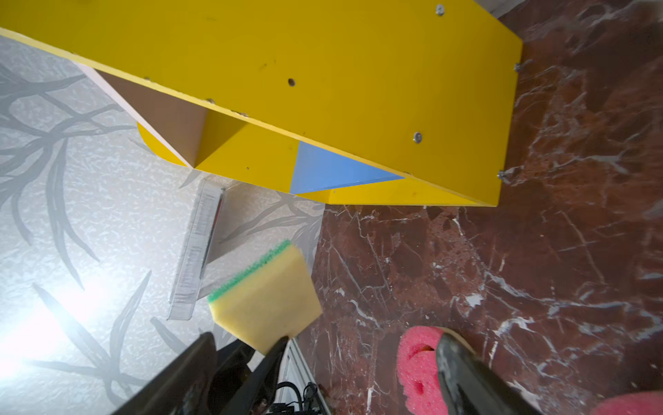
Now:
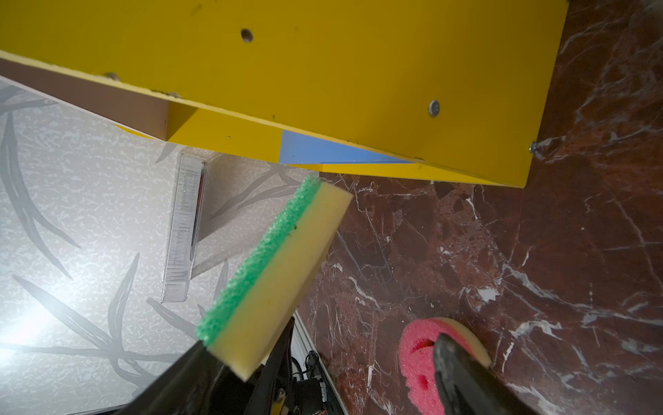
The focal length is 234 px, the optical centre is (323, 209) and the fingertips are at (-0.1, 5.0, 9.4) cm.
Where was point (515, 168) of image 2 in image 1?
[486, 186]
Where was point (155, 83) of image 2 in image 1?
[234, 106]
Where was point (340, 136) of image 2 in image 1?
[349, 150]
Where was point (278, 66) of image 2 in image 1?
[310, 102]
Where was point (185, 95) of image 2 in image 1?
[250, 115]
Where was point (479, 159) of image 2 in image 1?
[457, 179]
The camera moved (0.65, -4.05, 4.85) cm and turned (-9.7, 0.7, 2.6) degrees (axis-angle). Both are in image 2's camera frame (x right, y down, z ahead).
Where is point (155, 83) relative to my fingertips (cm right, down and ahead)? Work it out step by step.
Same point in image 1: (234, 106)
Lens distortion: small
With the camera's turn undone = (234, 106) rotated by (9.7, -0.7, -2.6) degrees = (216, 59)
Disparity in x = 216 - 155 = 61 px
Pixels from centre = 216 - 323 = -107 px
Depth = (focal length * move right - pixels from centre * move ahead) / disparity = (234 * 0.65 - (-107) * 4.85) / 61 = (152.1 - (-518.95)) / 61 = 671.05 / 61 = 11.0 cm
Right of the camera ≈ -7.9 cm
Down from the camera ≈ -5.5 cm
Offset = (right, down, depth) - fingertips = (-7.9, -5.5, 11.0) - (-0.1, 5.0, 9.4) = (-7.8, -10.5, 1.6) cm
Between the fingers? no
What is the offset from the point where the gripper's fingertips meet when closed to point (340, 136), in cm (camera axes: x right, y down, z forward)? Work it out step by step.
Same point in image 1: (349, 150)
Lens distortion: small
With the camera's turn undone = (349, 150) rotated by (9.7, -0.7, -2.6) degrees = (344, 105)
Disparity in y = 105 - 136 = -31 px
Pixels from centre = 105 - 209 = -104 px
Depth = (focal length * move down - pixels from centre * move ahead) / disparity = (234 * (-4.05) - (-104) * 4.85) / (-31) = (-947.7 - (-504.4)) / (-31) = -443.3 / (-31) = 14.3 cm
Right of the camera ≈ 1.1 cm
Down from the camera ≈ -4.2 cm
Offset = (right, down, depth) - fingertips = (1.1, -4.2, 14.3) - (-0.1, 5.0, 9.4) = (1.2, -9.2, 4.9) cm
Between the fingers? no
